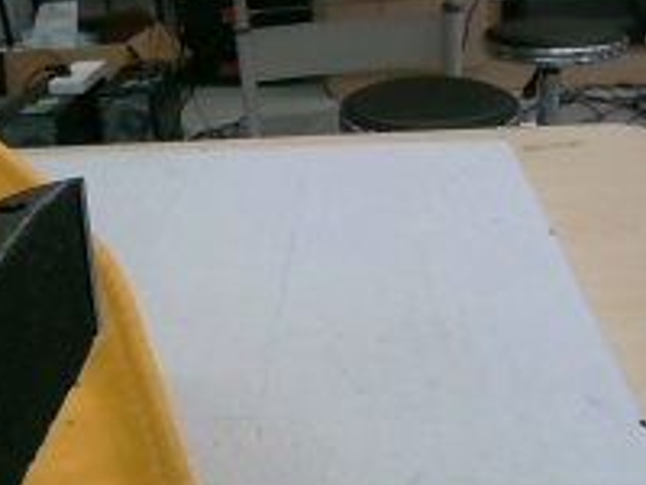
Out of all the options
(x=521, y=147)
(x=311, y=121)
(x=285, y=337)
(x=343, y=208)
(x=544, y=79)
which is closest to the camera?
(x=285, y=337)

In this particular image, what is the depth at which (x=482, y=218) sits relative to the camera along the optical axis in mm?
352

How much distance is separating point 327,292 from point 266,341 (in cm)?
3.9

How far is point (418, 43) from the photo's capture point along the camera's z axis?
1.996 meters

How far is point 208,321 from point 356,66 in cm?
180.5

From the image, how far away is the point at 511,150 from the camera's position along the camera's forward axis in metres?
0.428

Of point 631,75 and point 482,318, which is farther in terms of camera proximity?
point 631,75

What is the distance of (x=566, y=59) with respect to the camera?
147.0 cm

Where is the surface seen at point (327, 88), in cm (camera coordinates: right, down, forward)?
(1.8, -59.9, 270.2)

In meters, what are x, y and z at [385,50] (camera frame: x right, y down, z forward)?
(0.181, -0.555, 1.994)

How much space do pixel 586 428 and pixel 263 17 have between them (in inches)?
100.37

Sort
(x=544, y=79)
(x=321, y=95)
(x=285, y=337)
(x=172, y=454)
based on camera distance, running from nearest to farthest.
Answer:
(x=172, y=454), (x=285, y=337), (x=544, y=79), (x=321, y=95)

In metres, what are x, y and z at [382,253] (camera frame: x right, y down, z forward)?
(0.027, 0.005, 0.325)

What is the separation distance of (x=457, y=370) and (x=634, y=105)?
2.460 metres

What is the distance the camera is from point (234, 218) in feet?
1.214

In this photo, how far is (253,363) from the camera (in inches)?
10.29

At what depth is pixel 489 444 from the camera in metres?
0.219

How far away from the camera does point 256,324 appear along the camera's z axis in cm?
28.2

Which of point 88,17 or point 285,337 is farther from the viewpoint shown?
point 88,17

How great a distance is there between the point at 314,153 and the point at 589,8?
240.2 cm

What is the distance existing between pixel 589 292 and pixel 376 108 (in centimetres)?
94.5

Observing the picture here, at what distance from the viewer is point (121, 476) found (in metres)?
0.138

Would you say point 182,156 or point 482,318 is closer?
point 482,318
